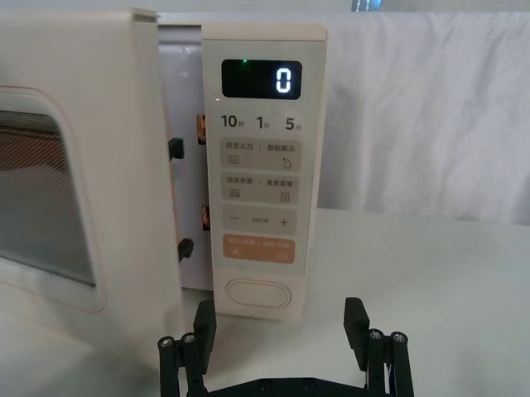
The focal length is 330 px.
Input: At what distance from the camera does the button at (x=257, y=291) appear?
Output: ~11.2 in.
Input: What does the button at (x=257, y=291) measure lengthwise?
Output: ~2.3 in.
